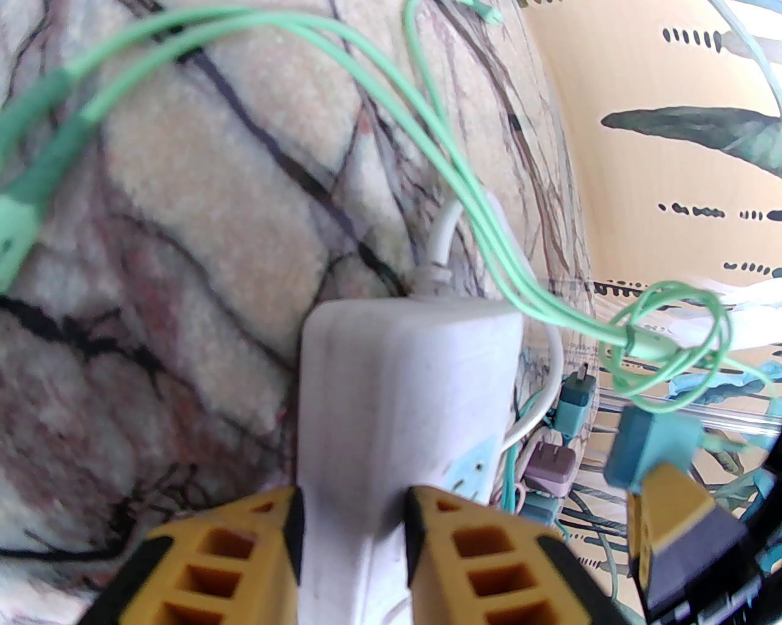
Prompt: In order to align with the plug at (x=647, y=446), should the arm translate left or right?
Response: It's right for the plug at (x=647, y=446).

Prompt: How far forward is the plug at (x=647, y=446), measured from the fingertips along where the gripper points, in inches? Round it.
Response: About 1 in along the axis.

